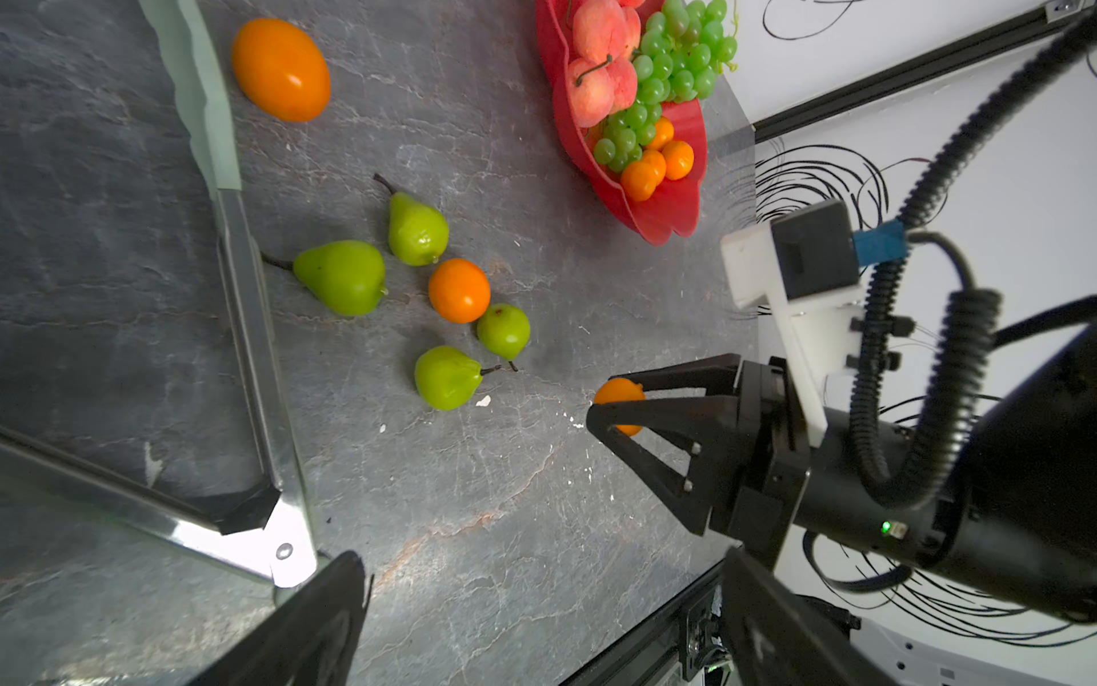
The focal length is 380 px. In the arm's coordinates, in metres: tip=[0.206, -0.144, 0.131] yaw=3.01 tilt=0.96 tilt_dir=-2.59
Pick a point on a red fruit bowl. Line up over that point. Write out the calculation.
Red fruit bowl: at (668, 212)
Spot straight below the gripper: (344, 478)
Gap right in the picture ≈ 0.273 m
Gap up in the picture ≈ 0.190 m
Picture right, in the arm's axes = (cos(yaw), sin(yaw)) = (cos(3.01), sin(3.01)) = (-0.991, 0.131)
Picture up, in the arm's axes = (-sin(yaw), cos(yaw)) = (-0.131, -0.991)
Move = gap right * picture right + gap up * picture up = 0.273 * (-0.991, 0.131) + 0.190 * (-0.131, -0.991) = (-0.295, -0.153) m
Goal = tip + move = (0.206, -0.144) + (-0.295, -0.153) = (-0.089, -0.297) m
Distance to move = sqrt((-0.295)^2 + (-0.153)^2) = 0.332 m
Lined up before the move (within 0.02 m)? 0.332 >= 0.02, so no
